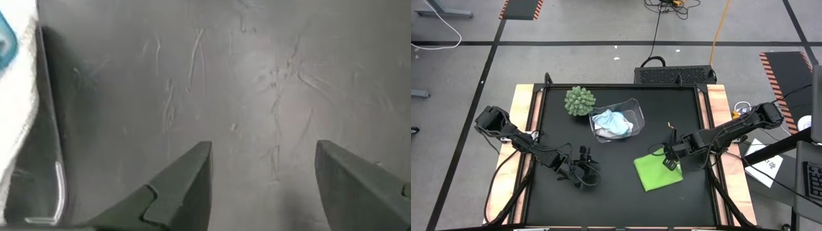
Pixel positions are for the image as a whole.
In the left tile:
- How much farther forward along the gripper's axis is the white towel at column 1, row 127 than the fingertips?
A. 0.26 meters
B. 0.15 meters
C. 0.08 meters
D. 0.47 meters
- C
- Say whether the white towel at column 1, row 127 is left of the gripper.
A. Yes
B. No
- A
